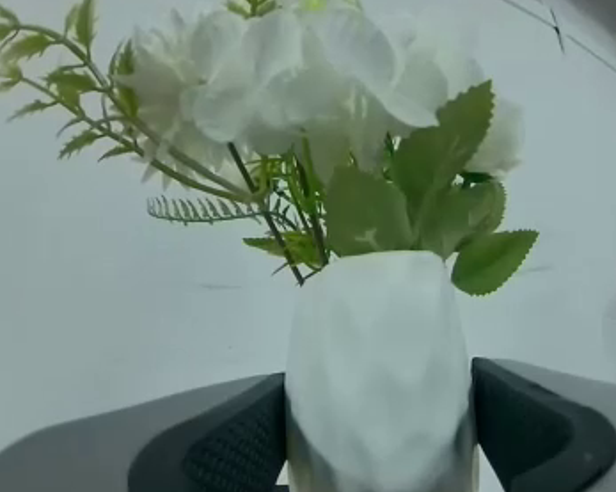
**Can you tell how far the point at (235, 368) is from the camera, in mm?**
632 millimetres.

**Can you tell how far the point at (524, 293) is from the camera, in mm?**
679 millimetres.

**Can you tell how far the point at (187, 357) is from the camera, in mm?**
631 millimetres.

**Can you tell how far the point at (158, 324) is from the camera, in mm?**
634 millimetres.

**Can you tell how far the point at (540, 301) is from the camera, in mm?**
681 millimetres.

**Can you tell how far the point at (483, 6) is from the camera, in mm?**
720 millimetres.

